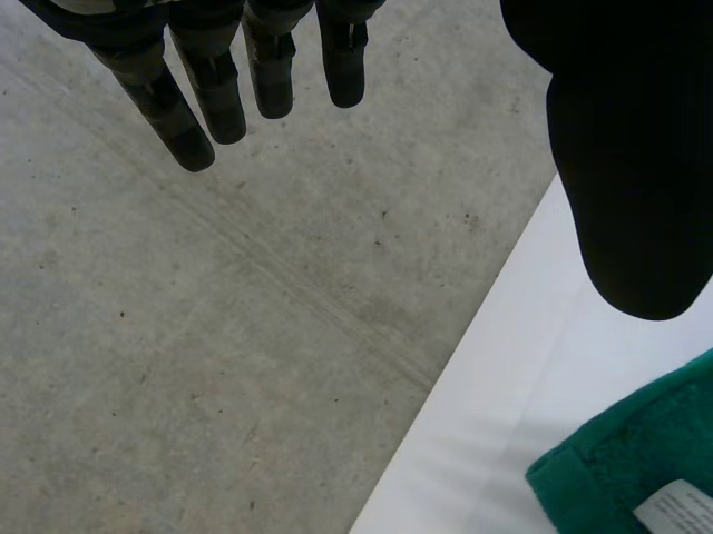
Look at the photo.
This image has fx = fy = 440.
Measured from the camera, the spot at [290, 120] is 0.533 meters away.
The 3D distance between the spot at [138, 416] and the spot at [429, 90] comes to 0.535 meters.
Ranking the spot at [138, 416] and the spot at [453, 87] by depth, the farther comes out as the spot at [453, 87].
The distance between the lens and the spot at [99, 160] is 0.456 meters.
The estimated distance from the spot at [99, 160] to the spot at [453, 87] is 0.465 meters.
From the viewpoint of this photo, the spot at [429, 90] is 0.607 meters away.
The estimated depth of the spot at [296, 284] from the camera is 0.493 meters.
